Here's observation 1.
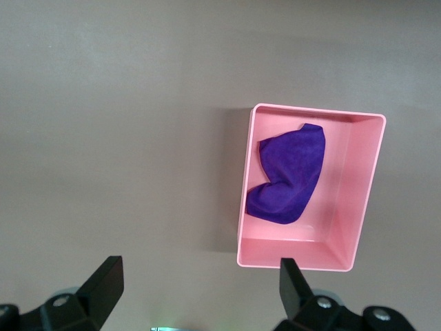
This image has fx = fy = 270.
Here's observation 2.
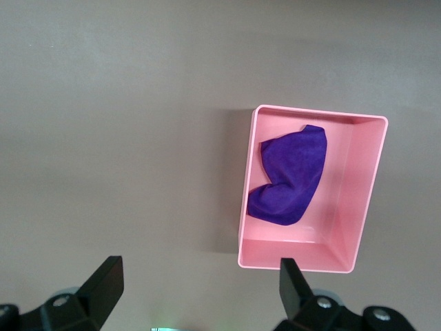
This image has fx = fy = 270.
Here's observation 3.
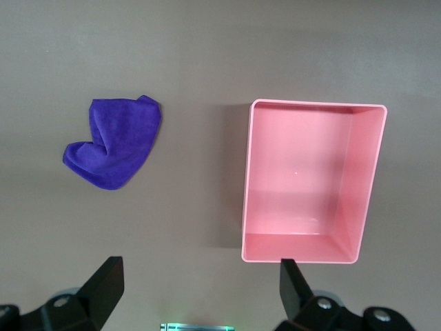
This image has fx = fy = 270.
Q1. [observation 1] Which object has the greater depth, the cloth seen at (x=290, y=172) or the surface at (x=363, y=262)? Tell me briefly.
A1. the surface at (x=363, y=262)

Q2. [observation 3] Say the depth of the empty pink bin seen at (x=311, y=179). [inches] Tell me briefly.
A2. It's 23.4 in away.

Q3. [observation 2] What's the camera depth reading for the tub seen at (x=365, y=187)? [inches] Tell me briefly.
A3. The depth is 20.4 in.

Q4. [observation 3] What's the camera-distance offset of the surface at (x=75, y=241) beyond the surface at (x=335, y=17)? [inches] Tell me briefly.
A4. The surface at (x=75, y=241) is farther by 4.4 in.

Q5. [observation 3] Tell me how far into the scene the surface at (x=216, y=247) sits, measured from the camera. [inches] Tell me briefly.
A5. Its depth is about 25.2 in.

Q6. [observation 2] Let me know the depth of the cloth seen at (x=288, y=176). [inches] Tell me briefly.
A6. 21.5 in.

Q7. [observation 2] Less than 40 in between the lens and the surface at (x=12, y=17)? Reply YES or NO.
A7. YES

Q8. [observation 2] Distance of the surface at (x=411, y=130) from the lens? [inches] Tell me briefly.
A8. I'd say 22.8 in.

